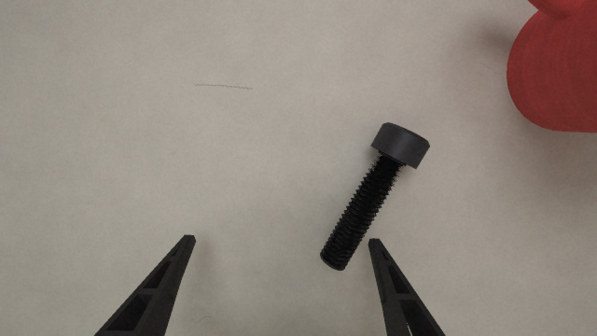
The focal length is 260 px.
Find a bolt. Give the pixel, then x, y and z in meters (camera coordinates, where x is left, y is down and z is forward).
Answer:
[373, 191], at (-0.037, 0.012, 0.130)

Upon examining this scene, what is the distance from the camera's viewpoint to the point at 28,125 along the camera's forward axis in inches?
5.98

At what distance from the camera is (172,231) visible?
15.9 cm

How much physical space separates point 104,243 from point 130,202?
0.03m

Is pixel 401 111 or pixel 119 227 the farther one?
pixel 119 227

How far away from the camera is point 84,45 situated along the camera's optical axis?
142 mm

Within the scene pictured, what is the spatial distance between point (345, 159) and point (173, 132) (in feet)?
0.32

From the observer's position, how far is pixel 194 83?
0.469 feet

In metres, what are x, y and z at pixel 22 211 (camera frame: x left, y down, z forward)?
(0.169, 0.027, 0.162)

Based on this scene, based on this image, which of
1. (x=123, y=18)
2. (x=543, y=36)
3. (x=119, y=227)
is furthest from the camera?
(x=119, y=227)

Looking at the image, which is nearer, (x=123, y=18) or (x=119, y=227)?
(x=123, y=18)

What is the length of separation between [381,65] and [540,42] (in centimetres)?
6.6

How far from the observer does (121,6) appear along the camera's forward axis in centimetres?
13.8

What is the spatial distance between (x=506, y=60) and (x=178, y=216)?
0.20 meters

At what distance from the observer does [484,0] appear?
129 mm

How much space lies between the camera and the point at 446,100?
5.43 inches

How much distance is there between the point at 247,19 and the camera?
0.14m

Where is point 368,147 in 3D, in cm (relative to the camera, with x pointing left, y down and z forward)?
(-3.9, -1.1, 14.4)
